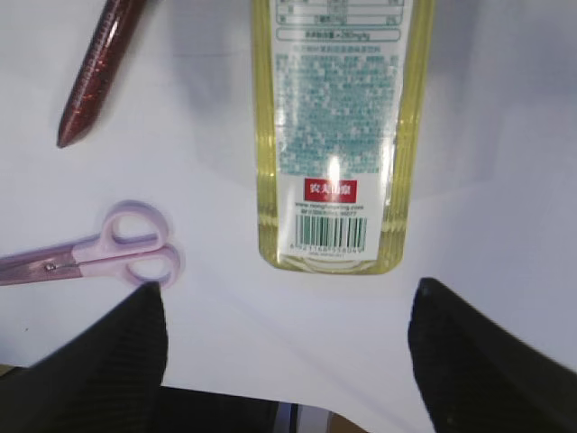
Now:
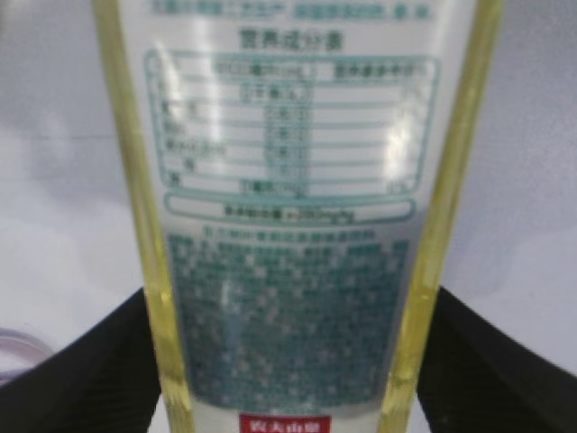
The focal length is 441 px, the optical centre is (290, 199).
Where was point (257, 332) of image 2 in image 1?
[317, 114]
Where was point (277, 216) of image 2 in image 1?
[331, 36]
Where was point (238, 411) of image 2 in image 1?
[304, 176]
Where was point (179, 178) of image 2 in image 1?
[285, 18]
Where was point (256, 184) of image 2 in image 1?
[322, 17]
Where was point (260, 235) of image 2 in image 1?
[322, 48]
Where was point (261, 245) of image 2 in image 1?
[322, 55]
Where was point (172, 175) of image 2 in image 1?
[281, 17]
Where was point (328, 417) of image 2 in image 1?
[355, 181]
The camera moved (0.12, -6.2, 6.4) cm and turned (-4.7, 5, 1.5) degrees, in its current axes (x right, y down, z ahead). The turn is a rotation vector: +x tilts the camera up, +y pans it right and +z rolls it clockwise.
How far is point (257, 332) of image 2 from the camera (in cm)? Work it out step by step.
In image 1: (317, 114)
Lens distortion: small
Corrected for the turn = (317, 114) rotated by (4.7, -5, -1.5) degrees = (276, 76)
Shift in y = 76 - 332 = -256 px
Pixels from centre = 76 - 199 = -123 px
Depth = (focal length · move down - pixels from centre · move ahead) / shift = (441 · (-6.2) - (-123) · 6.4) / (-256) = (-2734.2 - (-787.2)) / (-256) = -1947 / (-256) = 7.6 cm
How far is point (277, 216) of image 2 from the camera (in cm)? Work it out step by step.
In image 1: (331, 36)
Lens distortion: small
Corrected for the turn = (331, 36) rotated by (4.7, -5, -1.5) degrees = (288, -6)
Shift in y = -6 - 216 = -222 px
Pixels from centre = -6 - 199 = -205 px
Depth = (focal length · move down - pixels from centre · move ahead) / shift = (441 · (-6.2) - (-205) · 6.4) / (-222) = (-2734.2 - (-1312)) / (-222) = -1422.2 / (-222) = 6.4 cm
